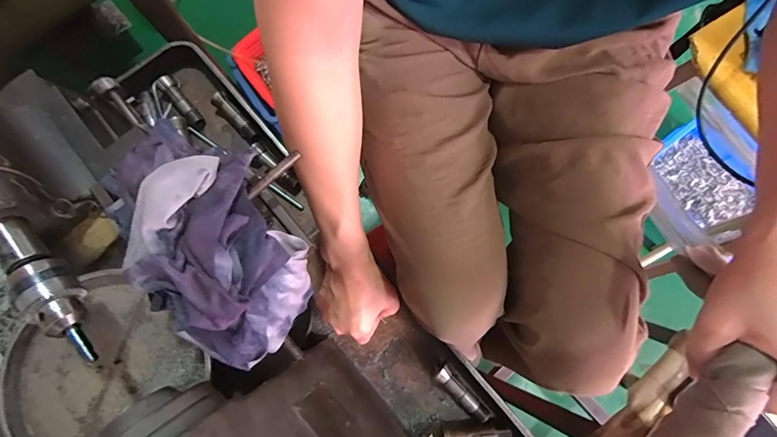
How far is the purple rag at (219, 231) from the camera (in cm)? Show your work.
Edges: (126, 155), (287, 334)
True size ~ 16.1 cm
Size in the image = sqrt((287 - 126)**2 + (334 - 155)**2) = 241 px
Focal length ~ 390 px
Distance = focal length * true size / size in the image = 390 * 16.1 / 241 = 26.1 cm
